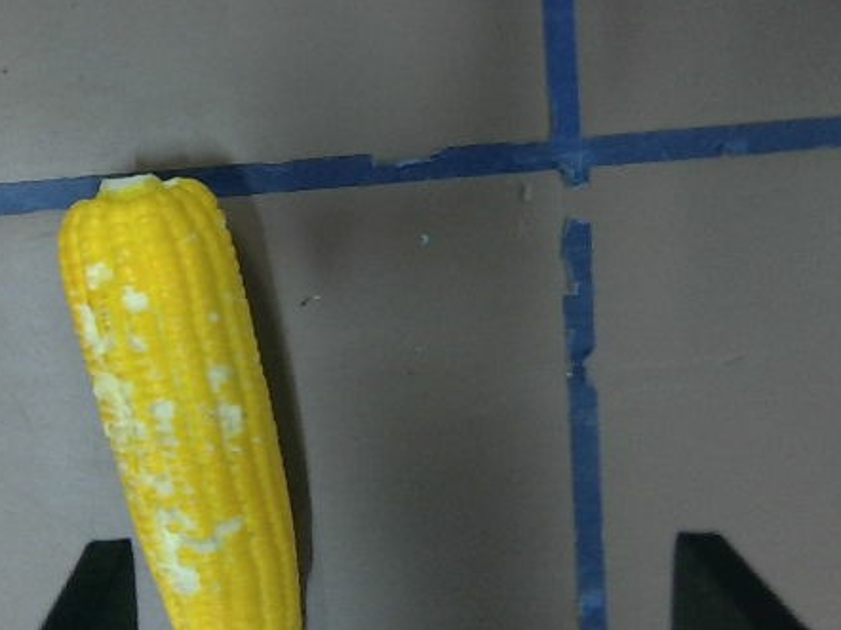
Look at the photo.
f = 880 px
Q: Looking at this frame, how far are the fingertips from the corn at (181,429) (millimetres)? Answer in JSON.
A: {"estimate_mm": 100}
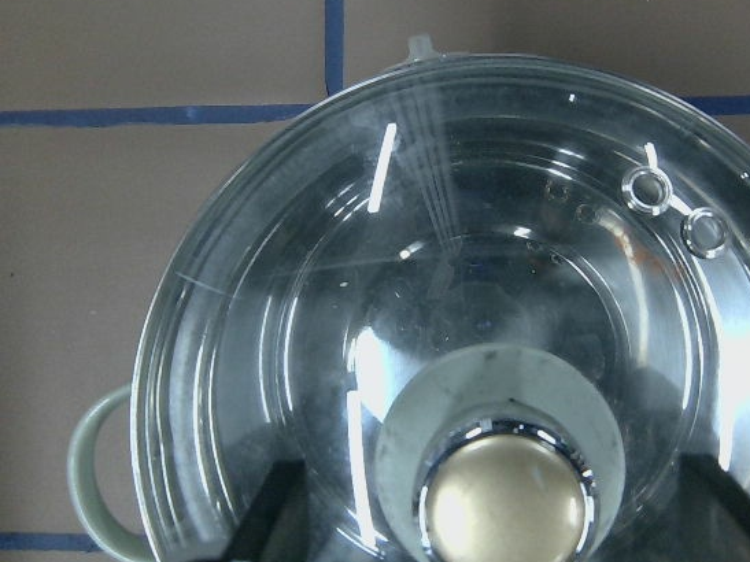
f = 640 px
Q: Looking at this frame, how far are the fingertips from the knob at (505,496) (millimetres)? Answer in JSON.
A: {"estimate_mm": 12}
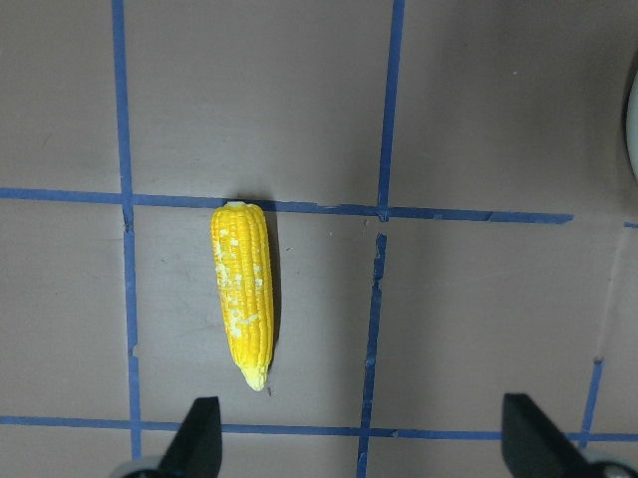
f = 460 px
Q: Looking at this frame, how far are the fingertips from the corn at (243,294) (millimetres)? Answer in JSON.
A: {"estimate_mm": 260}
